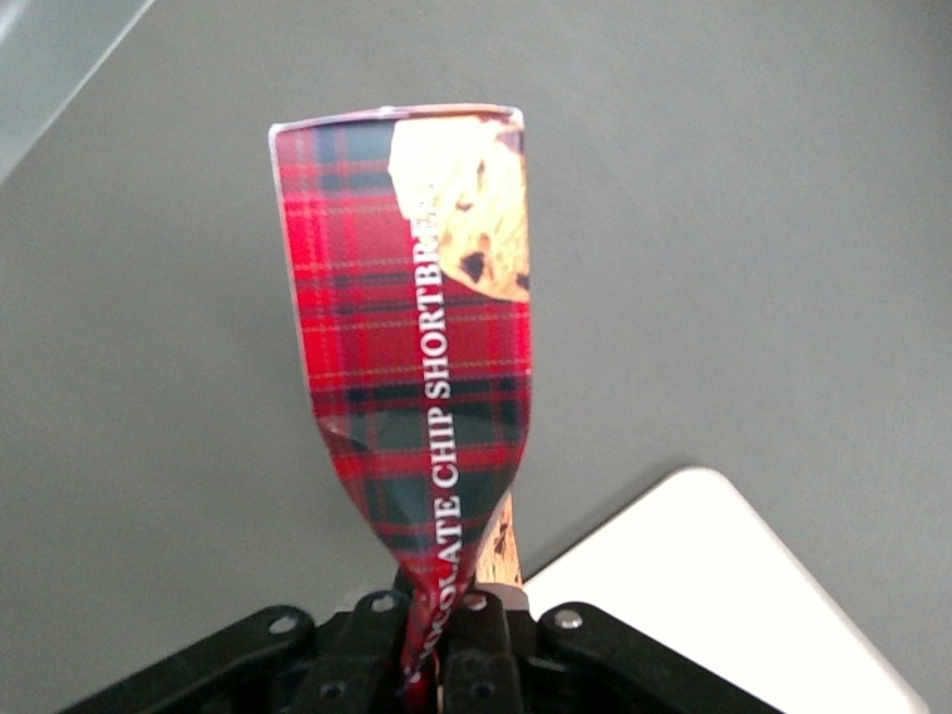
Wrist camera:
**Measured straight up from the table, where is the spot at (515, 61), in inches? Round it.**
0

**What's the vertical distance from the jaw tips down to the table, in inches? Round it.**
11

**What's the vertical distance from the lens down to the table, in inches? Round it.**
17

